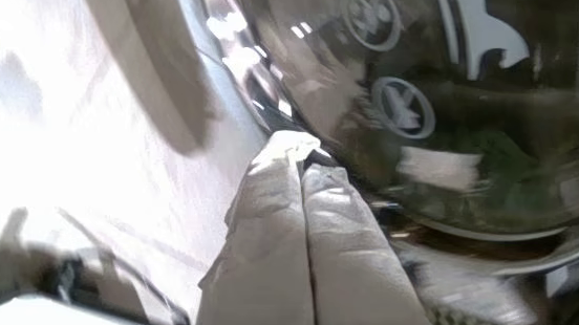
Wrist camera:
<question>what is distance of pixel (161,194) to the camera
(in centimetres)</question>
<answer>107.0 cm</answer>
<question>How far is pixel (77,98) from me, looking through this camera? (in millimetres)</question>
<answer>982 mm</answer>
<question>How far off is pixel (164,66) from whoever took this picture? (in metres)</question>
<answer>1.055 m</answer>
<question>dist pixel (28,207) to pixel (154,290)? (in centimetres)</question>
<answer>24.7 cm</answer>
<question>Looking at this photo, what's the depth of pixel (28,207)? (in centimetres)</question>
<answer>95.3 cm</answer>
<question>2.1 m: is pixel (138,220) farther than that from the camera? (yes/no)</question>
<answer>no</answer>
